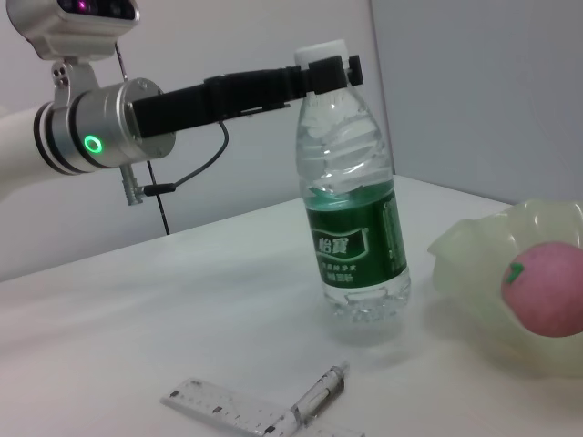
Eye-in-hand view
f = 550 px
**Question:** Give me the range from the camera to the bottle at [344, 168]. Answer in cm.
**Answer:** 34.3

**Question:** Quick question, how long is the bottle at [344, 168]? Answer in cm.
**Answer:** 15.3

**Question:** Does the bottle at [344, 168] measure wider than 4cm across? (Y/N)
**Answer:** Y.

